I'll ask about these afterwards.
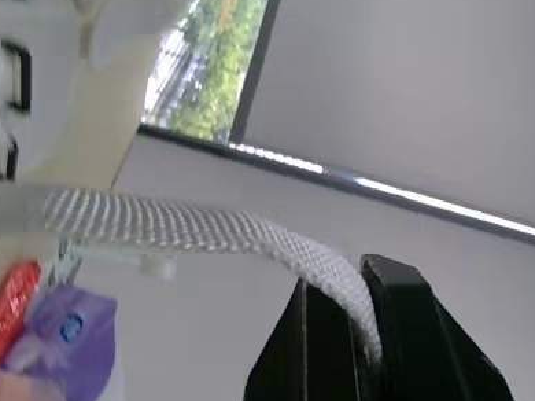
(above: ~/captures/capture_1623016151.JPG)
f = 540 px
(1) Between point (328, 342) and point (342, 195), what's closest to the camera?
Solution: Going with point (328, 342).
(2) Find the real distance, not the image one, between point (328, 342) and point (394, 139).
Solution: That's roughly 108.6 cm.
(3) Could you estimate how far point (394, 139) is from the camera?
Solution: Close to 111.1 cm.
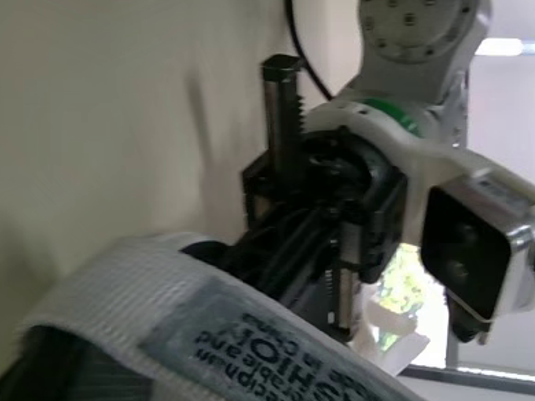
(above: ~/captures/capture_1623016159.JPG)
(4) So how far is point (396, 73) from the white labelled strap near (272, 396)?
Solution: It's about 20.0 cm.
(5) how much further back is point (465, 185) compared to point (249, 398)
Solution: By about 10.2 cm.
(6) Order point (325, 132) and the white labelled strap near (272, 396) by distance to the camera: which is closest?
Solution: That's the white labelled strap near (272, 396).
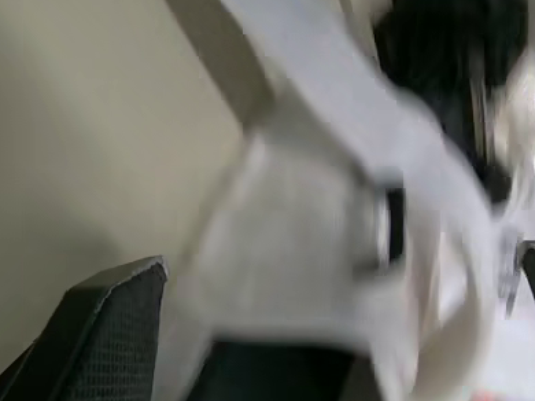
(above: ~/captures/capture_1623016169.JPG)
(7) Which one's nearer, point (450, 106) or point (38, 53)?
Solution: Should be point (38, 53).
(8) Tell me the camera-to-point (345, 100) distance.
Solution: Maybe 14.1 cm.
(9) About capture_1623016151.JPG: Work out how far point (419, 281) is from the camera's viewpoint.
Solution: Somewhere near 7.4 cm.
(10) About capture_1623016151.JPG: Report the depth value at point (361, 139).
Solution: It's 110.2 cm away.
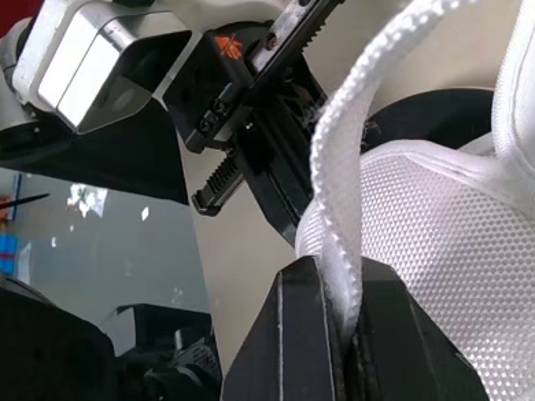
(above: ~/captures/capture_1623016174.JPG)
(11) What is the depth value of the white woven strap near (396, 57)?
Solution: Looks like 6.5 cm.
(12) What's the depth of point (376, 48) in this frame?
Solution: It's 6.5 cm away.
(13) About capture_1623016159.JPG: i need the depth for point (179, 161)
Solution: About 20.7 cm.
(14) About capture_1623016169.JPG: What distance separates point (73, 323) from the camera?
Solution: The depth is 7.2 cm.
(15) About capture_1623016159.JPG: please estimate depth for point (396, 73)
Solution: About 24.6 cm.
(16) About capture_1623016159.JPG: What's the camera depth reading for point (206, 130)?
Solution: The depth is 22.6 cm.
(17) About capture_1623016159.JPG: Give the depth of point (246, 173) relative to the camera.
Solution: Somewhere near 19.9 cm.
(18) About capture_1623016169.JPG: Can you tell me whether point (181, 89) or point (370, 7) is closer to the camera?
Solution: Point (181, 89), it seems.
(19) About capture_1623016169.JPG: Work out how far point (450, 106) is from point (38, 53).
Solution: 15.3 cm or so.
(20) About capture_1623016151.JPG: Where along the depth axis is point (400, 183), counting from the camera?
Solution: It's roughly 107.6 cm from the lens.
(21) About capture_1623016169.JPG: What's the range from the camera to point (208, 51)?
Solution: Its depth is about 17.2 cm.
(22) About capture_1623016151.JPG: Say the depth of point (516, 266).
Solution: I'd say 103.8 cm.
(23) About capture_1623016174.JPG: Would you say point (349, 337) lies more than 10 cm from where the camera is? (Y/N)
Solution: N.
